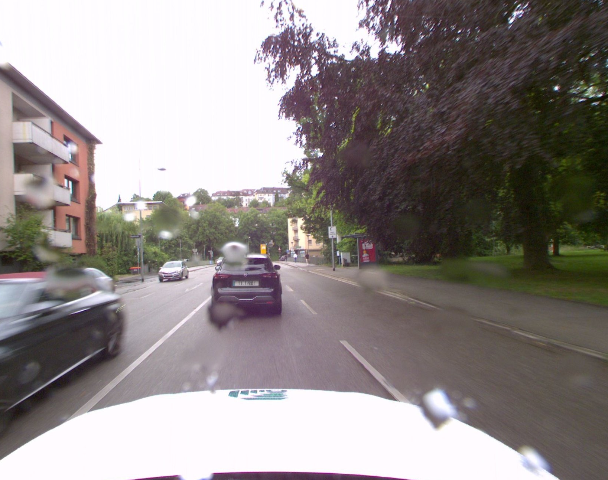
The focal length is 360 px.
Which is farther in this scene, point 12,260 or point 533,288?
point 12,260

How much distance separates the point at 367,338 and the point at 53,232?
2048 centimetres

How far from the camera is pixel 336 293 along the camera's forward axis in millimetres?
14042

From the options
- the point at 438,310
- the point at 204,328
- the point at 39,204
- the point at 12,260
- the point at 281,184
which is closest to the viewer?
the point at 204,328

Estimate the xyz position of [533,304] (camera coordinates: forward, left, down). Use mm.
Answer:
(9485, -5400, 1558)

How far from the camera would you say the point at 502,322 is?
7.83m

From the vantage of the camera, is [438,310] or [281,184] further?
[281,184]

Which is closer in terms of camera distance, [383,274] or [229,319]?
[229,319]

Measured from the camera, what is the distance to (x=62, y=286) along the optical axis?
482 cm

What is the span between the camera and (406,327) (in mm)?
7703

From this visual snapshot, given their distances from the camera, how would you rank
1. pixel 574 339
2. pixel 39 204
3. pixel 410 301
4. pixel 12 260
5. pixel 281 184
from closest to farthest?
pixel 574 339, pixel 410 301, pixel 12 260, pixel 39 204, pixel 281 184

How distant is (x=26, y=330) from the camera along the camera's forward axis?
10.9 feet

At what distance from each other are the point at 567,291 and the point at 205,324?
32.1ft

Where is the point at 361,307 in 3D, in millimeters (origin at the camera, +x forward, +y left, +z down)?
(10507, -1562, 1906)

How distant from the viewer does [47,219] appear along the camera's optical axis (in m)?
19.3

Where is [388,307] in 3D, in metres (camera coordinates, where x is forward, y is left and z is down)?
(10.36, -2.24, 1.84)

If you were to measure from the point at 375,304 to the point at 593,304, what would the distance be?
479cm

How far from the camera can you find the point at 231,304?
8.34 metres

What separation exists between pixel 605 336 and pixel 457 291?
571 centimetres

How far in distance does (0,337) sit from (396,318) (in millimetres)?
7549

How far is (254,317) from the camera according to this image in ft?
28.4

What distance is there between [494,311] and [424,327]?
235 centimetres

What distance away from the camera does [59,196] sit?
20.4 m
